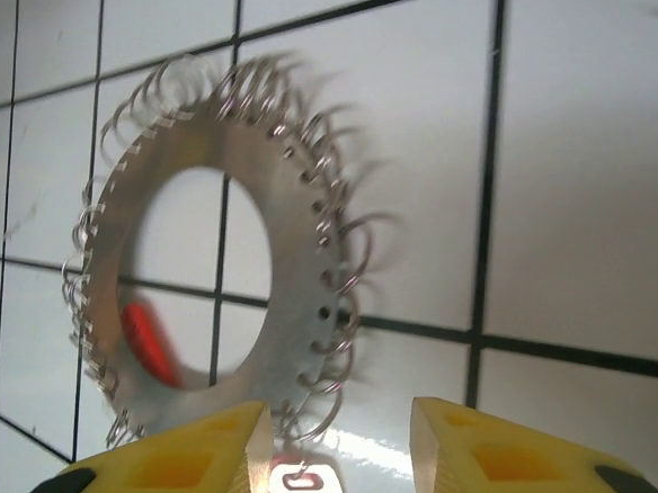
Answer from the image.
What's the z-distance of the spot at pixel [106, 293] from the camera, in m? about 0.212 m
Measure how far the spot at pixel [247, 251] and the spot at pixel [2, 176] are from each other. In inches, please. about 8.8 in
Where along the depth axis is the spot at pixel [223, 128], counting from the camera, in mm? about 173 mm
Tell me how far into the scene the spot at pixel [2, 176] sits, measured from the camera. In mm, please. about 288 mm
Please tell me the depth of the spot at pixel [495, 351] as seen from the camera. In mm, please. about 116 mm
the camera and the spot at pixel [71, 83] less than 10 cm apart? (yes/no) no
